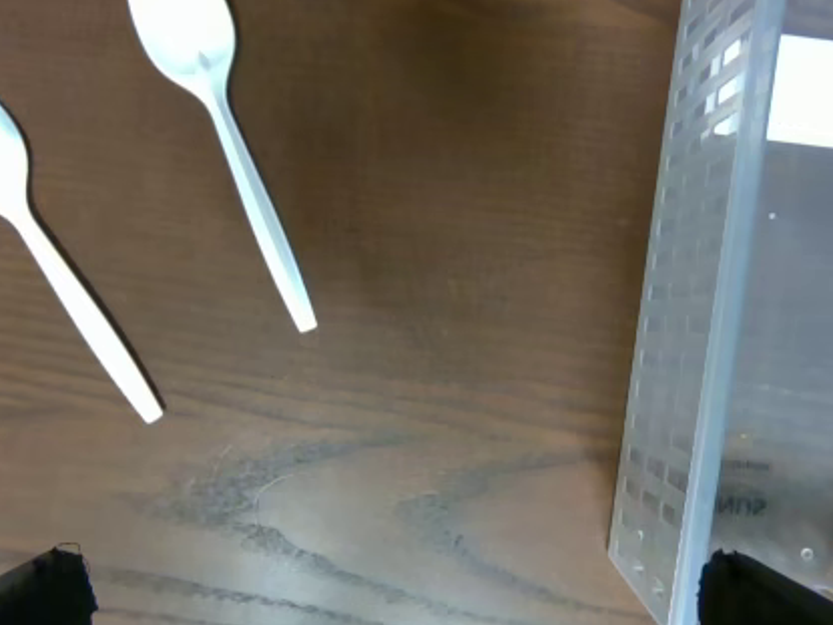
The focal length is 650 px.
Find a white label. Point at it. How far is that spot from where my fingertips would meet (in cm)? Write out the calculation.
Where the fingertips would meet: at (381, 587), depth ≈ 9.5 cm
White label: at (813, 61), depth ≈ 27.6 cm
Ahead = object depth - fingertip depth = 27.6 - 9.5 = 18.1 cm
Right of the fingertips ≈ 18.3 cm
Down from the fingertips ≈ -16.0 cm
Straight-line distance = √(ahead² + right² + down²) = √(18.1² + 18.3² + (-16.0)²) = 30.3 cm
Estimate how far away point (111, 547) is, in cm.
27.9
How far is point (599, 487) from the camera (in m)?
0.28
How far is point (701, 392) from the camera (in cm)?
20.1
